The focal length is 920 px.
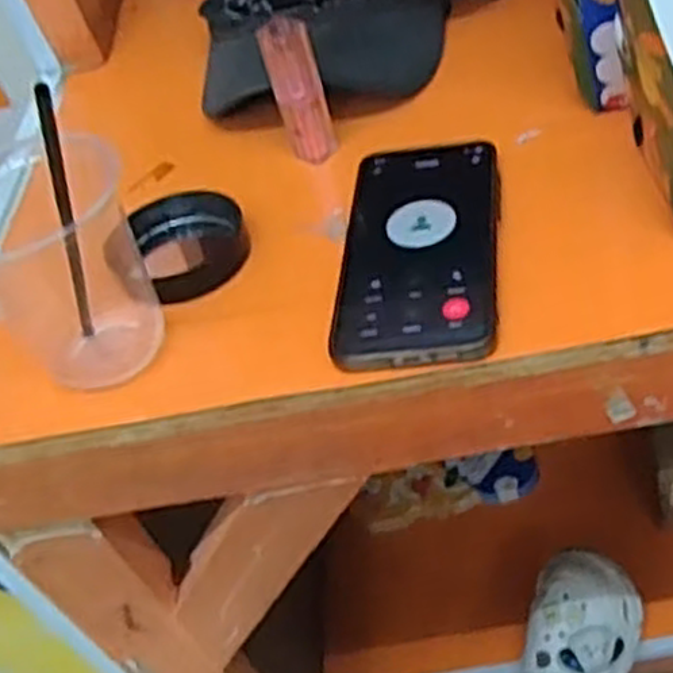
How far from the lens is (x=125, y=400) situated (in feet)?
1.54

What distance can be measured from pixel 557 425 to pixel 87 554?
269 mm

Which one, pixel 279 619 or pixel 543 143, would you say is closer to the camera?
pixel 543 143

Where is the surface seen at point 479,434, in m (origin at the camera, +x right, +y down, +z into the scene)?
(0.072, 0.049, 0.452)

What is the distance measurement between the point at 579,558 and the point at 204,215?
0.63m

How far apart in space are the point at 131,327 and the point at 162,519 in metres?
0.15

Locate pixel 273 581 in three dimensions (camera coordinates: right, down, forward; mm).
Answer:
(-35, 145, 548)

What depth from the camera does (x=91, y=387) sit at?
0.48 meters

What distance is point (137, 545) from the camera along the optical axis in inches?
21.62

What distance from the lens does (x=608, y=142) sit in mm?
513

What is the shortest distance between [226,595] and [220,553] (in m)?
0.06

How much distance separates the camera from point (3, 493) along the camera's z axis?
48.4 cm

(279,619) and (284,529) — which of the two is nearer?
(284,529)

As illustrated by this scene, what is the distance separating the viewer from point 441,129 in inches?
21.57

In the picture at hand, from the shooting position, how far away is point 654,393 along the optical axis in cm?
43.3

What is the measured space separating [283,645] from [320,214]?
57.3 centimetres

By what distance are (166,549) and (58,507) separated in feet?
0.34

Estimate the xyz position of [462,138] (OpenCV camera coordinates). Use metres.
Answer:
(0.075, -0.115, 0.536)

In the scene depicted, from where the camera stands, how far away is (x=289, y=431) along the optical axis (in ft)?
1.45

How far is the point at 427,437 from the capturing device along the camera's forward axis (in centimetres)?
45.6
